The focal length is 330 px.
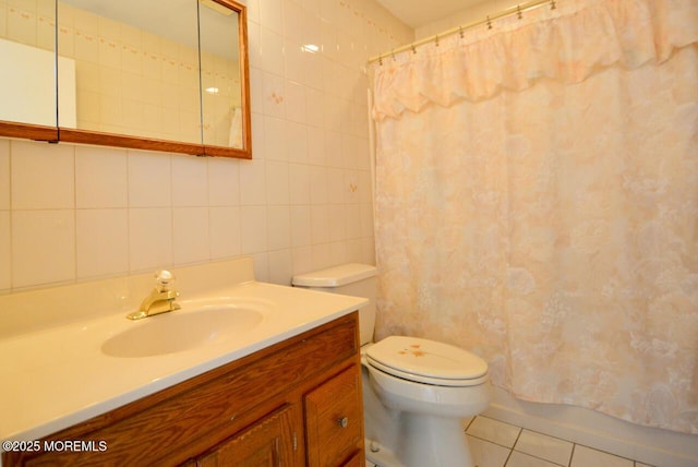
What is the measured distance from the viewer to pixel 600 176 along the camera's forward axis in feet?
4.27

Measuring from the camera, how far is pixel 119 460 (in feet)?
1.58

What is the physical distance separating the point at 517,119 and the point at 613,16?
446mm

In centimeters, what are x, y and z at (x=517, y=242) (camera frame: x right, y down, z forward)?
(73, 4, 144)

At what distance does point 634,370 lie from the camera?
1275mm

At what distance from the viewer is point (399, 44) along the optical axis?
86.5 inches

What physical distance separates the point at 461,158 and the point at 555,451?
1.32 metres

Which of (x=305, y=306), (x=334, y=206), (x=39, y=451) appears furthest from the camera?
(x=334, y=206)

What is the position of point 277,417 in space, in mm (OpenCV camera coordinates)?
(-150, 385, 696)

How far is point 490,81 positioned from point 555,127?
0.34 m

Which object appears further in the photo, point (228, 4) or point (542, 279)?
point (542, 279)

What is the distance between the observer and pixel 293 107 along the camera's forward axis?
1.44 metres

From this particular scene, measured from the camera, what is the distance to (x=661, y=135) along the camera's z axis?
3.93 feet

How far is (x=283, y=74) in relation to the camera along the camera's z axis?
139cm

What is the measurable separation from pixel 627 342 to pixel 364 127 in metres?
1.54

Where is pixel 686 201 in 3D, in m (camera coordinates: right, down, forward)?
(1.18, -0.11, 1.16)

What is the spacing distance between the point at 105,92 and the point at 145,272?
1.66 feet

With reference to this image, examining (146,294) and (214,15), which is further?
(214,15)

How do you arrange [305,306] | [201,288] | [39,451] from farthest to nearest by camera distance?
[201,288]
[305,306]
[39,451]

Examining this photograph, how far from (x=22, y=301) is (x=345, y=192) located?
1.27 metres

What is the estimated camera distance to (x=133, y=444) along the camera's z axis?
49 cm

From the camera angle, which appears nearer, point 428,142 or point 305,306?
point 305,306

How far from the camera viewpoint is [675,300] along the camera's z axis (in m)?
1.18
